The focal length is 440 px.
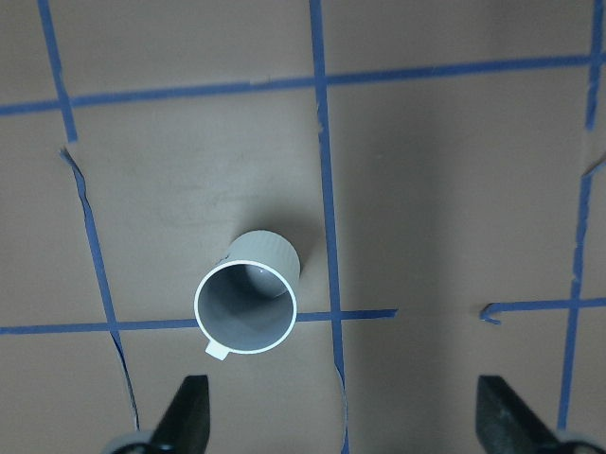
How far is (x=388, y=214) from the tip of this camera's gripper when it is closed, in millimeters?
284

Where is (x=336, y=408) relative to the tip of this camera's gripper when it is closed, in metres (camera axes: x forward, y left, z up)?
(0.332, -0.022, -0.144)

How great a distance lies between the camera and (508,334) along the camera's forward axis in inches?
17.98

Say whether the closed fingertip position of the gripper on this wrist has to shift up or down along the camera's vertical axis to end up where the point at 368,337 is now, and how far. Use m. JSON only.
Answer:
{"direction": "down", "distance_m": 0.058}

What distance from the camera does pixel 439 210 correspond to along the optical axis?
42.3 cm

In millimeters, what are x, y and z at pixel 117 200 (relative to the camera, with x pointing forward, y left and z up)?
(435, 186, 28)

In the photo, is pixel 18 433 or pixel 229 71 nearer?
pixel 229 71

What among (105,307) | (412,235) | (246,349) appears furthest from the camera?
(105,307)

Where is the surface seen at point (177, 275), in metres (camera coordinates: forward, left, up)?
(0.455, 0.132, -0.049)

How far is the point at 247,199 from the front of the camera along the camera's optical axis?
0.429 metres

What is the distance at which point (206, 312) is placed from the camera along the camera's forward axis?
371 millimetres

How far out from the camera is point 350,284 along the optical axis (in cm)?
44.9

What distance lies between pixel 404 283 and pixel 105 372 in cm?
34.5

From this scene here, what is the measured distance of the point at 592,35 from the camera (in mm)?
376

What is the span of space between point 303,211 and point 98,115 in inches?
8.39

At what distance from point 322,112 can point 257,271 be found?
17.0 centimetres

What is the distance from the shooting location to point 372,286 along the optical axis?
449mm

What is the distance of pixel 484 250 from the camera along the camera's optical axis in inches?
17.02

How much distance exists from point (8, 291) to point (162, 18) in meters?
0.328

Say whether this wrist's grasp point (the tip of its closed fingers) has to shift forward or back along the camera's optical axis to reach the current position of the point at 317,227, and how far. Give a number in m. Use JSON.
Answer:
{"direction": "forward", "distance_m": 0.274}

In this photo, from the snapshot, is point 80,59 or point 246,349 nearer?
point 246,349

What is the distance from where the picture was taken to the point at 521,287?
1.448 feet

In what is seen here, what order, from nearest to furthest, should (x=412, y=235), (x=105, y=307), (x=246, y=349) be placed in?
(x=246, y=349), (x=412, y=235), (x=105, y=307)

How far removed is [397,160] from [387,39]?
106 mm

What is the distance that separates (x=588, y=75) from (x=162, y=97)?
15.02 inches

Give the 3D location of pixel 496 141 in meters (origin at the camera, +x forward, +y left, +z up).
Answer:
(0.403, -0.175, 0.080)

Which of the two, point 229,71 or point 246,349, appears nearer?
point 246,349
